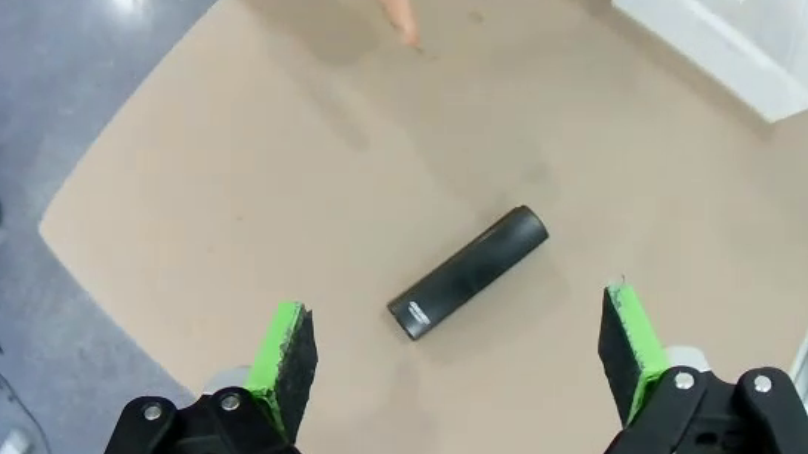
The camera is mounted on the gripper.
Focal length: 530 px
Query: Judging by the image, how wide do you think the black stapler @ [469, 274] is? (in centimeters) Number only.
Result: 2.9
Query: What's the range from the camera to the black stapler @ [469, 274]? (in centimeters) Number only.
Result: 33.3
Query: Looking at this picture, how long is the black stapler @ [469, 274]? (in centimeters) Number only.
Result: 11.2
